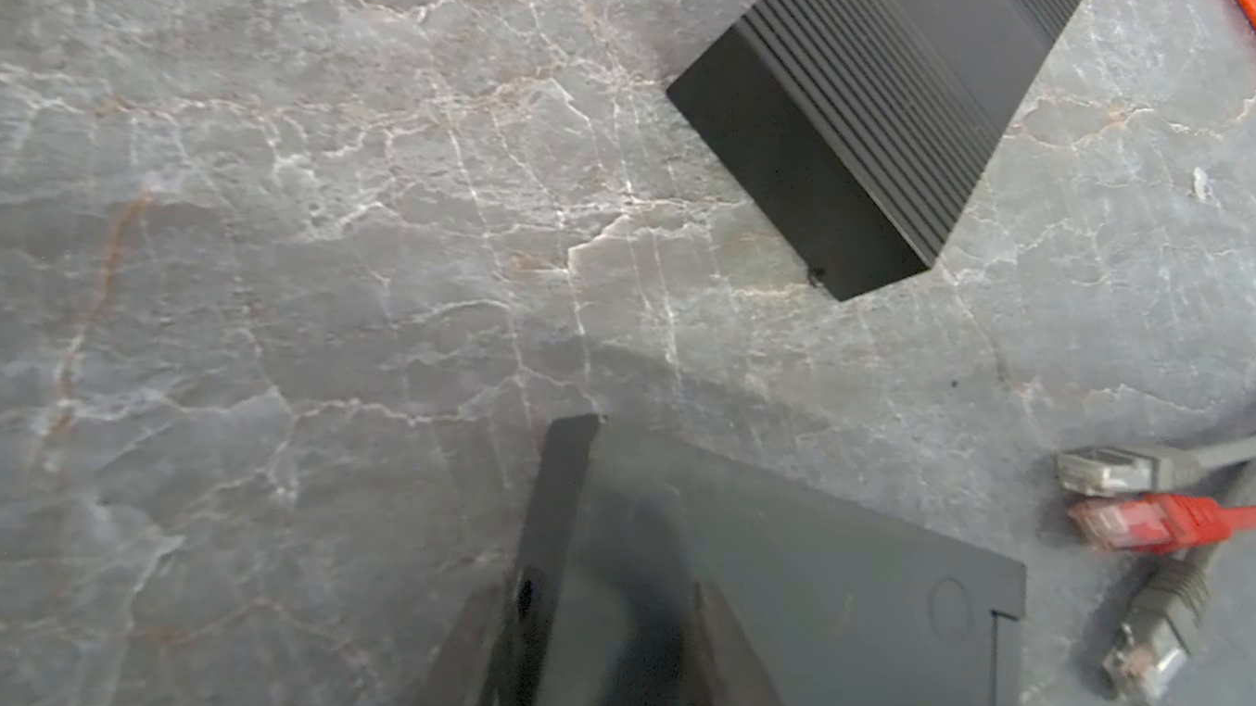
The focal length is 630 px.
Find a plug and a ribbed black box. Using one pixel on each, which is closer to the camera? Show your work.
Plug: pixel (1160, 642), depth ≈ 16.3 cm
Ribbed black box: pixel (856, 94), depth ≈ 13.8 cm
Compare the depths: 13.8 < 16.3
Closer to the camera: ribbed black box
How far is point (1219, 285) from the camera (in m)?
0.233
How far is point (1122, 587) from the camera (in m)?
0.175
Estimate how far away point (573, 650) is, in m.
0.084
